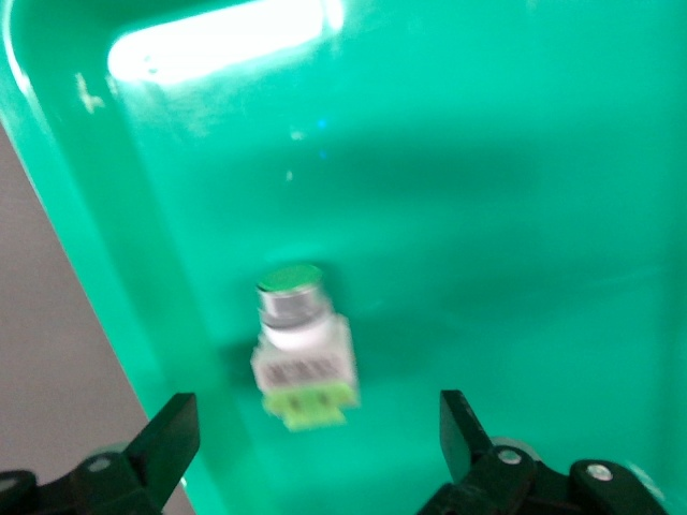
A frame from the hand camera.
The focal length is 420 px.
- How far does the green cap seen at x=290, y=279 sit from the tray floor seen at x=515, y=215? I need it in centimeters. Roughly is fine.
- 10 centimeters
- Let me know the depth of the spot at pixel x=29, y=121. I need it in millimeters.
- 129 millimeters
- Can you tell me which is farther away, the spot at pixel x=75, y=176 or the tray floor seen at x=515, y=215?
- the tray floor seen at x=515, y=215
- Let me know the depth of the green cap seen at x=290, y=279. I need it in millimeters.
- 167 millimeters
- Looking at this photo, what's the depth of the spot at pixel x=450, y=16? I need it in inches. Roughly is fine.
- 6 inches
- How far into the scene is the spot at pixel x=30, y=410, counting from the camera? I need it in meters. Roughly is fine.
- 0.20 meters
